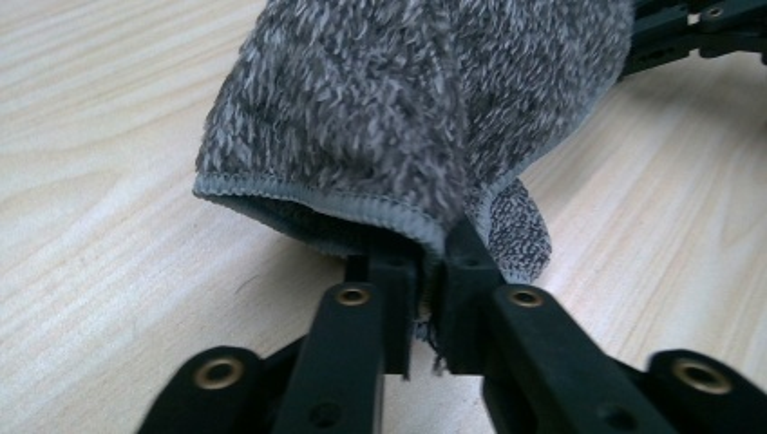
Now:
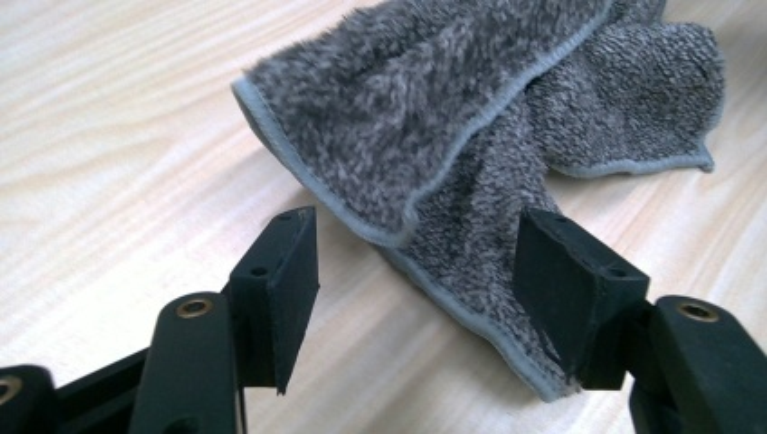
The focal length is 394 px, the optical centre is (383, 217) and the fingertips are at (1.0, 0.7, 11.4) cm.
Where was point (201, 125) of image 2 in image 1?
[158, 154]
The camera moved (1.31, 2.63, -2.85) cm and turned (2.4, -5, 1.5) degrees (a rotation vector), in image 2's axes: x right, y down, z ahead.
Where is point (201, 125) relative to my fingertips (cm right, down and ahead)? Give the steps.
Match in image 1: (158, 154)
Lens distortion: small
Without the rotation = (158, 154) rotated by (-2.4, 5, -1.5) degrees = (201, 178)
Parallax in y = 178 - 125 = 53 px
Pixels from centre = 178 - 217 = -39 px
Depth = (focal length · move down - pixels from centre · move ahead) / parallax = (394 · 2.63 - (-39) · (-2.85)) / 53 = (1036.22 - 111.15) / 53 = 925.07 / 53 = 17.5 cm
Right of the camera = (x - centre x) · depth / focal length = (201 - 383) · 17.5 / 394 = -8.1 cm
Down from the camera = (y - centre y) · depth / focal length = (125 - 217) · 17.5 / 394 = -4.1 cm
Offset = (right, down, depth) - fingertips = (-8.1, -4.1, 17.5) - (1.0, 0.7, 11.4) = (-9.1, -4.8, 6.1) cm
Between the fingers? no
